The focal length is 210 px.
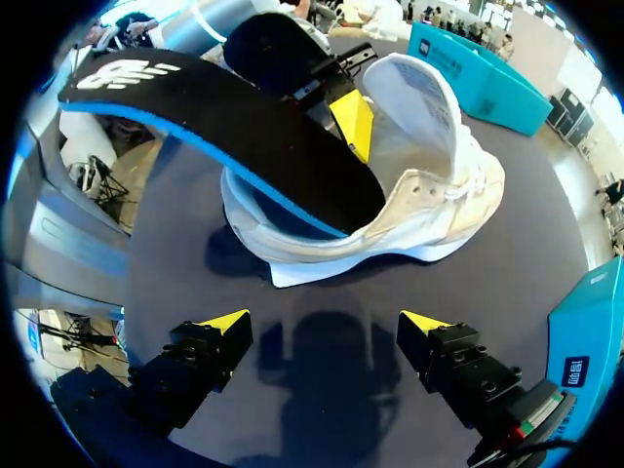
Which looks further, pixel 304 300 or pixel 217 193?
pixel 217 193

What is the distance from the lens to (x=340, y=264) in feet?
0.578

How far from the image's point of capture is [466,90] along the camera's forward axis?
0.869 feet

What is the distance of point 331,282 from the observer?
19.3cm

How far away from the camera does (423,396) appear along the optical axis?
14.6 centimetres

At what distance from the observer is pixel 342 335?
17.5cm

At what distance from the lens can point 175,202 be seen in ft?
0.767

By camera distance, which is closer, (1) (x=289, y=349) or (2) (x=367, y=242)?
(2) (x=367, y=242)

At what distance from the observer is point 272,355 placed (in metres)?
0.169

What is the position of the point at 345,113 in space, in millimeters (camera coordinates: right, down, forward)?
(13, -81, 113)

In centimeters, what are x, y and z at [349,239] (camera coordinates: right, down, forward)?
(1.4, 0.0, 11.7)

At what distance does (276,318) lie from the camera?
182mm

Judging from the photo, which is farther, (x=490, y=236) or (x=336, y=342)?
(x=490, y=236)

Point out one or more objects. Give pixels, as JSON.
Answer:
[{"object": "shoe", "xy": [429, 195]}]

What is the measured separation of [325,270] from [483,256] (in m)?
0.193

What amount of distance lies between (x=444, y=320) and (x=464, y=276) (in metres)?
0.056

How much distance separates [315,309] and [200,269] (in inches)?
5.38

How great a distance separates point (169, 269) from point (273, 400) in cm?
19.4
